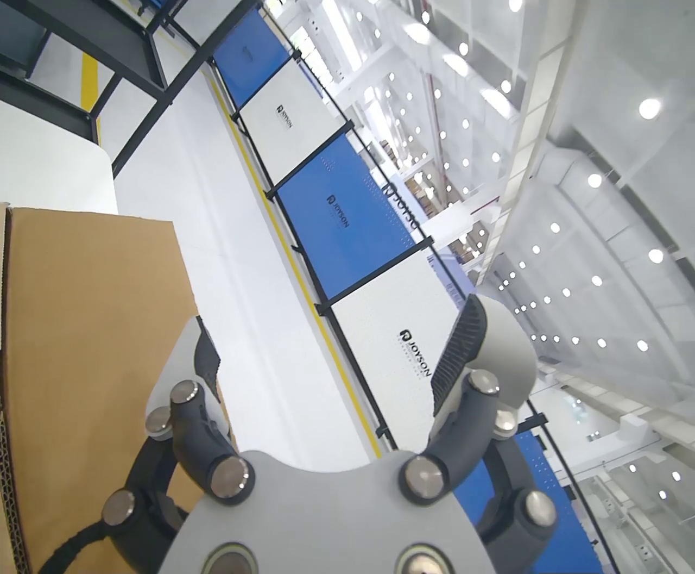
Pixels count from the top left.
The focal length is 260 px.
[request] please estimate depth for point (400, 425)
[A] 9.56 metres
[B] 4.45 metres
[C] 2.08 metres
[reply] [C]
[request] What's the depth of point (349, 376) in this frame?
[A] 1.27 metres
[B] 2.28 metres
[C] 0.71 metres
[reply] [B]
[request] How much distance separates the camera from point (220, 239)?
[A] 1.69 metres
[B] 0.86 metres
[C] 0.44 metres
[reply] [A]
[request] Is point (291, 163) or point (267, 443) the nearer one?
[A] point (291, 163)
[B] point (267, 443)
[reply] [B]
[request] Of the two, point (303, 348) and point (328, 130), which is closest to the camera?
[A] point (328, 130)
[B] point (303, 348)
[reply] [B]
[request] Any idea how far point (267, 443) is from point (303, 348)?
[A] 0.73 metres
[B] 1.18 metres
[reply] [A]
